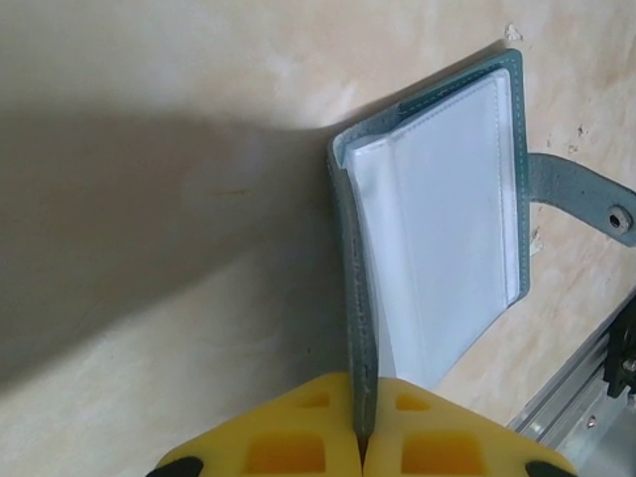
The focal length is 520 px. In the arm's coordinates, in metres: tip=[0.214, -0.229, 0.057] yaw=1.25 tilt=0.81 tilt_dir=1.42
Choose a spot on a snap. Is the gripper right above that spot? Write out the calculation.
Snap: at (618, 219)
Spot straight below the gripper: (230, 317)
Gap right in the picture ≈ 0.113 m
Gap up in the picture ≈ 0.009 m
Picture right, in the arm's axes = (cos(yaw), sin(yaw)) = (cos(1.25), sin(1.25)) = (0.315, 0.949)
Picture up, in the arm's axes = (-sin(yaw), cos(yaw)) = (-0.949, 0.315)
Move = gap right × picture right + gap up × picture up = 0.113 × (0.315, 0.949) + 0.009 × (-0.949, 0.315) = (0.027, 0.110) m
New position = tip + move = (0.214, -0.229) + (0.027, 0.110) = (0.241, -0.119) m
Length of the move = √(0.027² + 0.110²) = 0.113 m
Lined up (within 0.02 m)? 0.113 ≥ 0.02, so no
